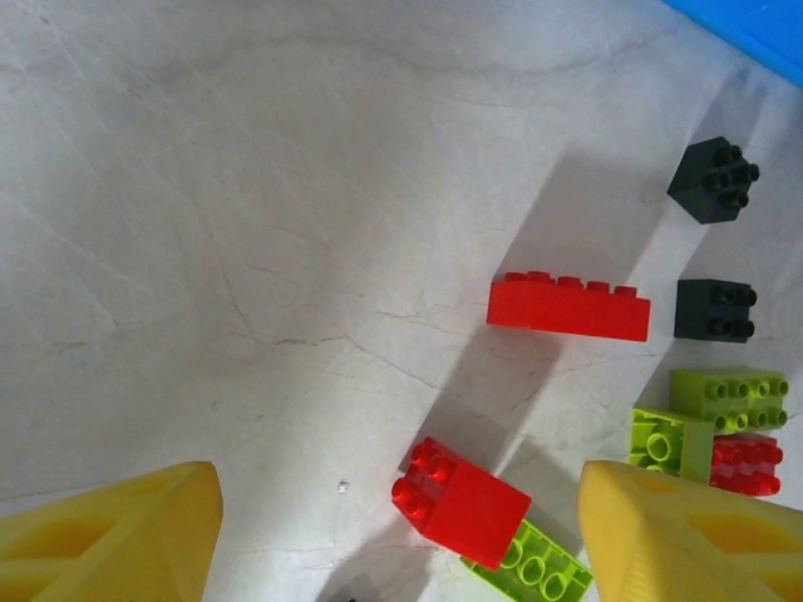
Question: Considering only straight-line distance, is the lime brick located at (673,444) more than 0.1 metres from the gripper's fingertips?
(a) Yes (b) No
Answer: a

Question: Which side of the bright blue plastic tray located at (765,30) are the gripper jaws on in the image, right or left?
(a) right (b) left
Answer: b

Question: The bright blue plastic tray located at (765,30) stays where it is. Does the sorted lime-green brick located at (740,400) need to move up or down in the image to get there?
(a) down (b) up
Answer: b

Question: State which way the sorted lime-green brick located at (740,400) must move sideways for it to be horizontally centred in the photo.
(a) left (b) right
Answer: a

